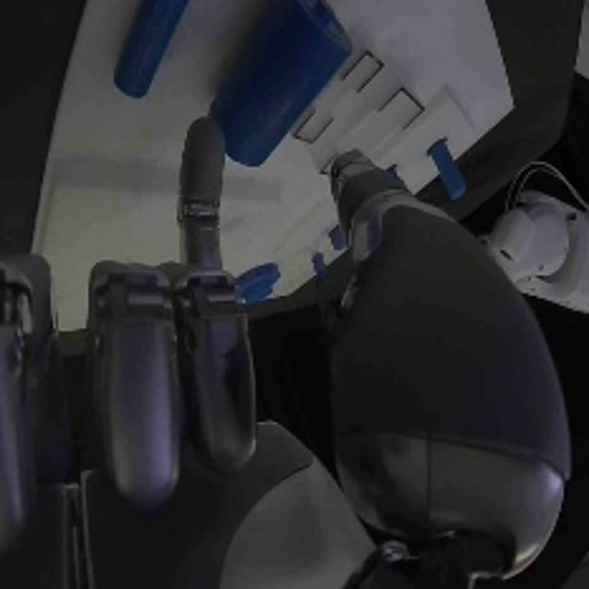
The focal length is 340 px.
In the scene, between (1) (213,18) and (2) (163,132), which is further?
(2) (163,132)

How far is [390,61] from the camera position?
0.17 meters

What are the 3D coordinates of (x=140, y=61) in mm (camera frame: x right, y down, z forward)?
(-50, -60, 92)

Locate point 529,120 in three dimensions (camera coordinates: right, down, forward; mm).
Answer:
(326, -174, 378)

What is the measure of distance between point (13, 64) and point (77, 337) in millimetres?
292

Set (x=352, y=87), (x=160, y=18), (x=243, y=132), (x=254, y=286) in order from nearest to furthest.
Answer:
(x=160, y=18) → (x=243, y=132) → (x=352, y=87) → (x=254, y=286)

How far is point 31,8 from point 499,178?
69.6cm

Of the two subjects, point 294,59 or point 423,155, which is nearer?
point 294,59

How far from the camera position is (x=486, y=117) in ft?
0.99

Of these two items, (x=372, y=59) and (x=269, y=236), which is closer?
(x=372, y=59)

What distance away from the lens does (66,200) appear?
130mm

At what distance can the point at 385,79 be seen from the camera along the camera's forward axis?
0.532 feet

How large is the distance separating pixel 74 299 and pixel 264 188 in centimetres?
16.6

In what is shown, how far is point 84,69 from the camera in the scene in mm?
97

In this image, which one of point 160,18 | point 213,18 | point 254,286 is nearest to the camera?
point 160,18

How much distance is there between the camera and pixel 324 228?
344mm

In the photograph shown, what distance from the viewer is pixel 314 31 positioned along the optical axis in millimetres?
101

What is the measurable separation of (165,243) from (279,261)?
7.12 inches

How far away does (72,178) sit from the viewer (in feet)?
0.42

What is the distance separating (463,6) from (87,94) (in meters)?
0.20

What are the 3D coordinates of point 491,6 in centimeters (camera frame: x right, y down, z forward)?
(13.2, -14.0, 16.5)

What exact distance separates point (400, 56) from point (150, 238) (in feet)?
0.57

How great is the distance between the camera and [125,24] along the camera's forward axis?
9.1cm
